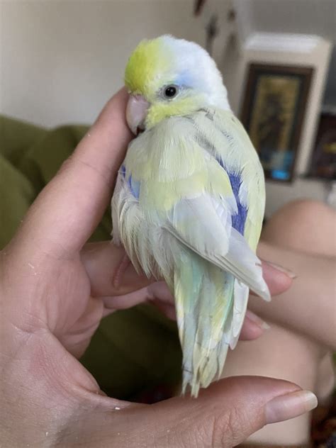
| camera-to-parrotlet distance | 20 cm |
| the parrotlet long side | 12 cm |
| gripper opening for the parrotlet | 5 cm |
